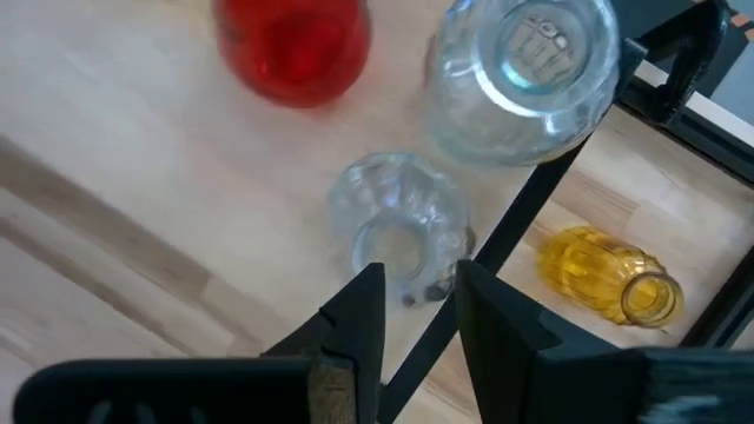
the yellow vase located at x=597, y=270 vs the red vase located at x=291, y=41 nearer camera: The red vase.
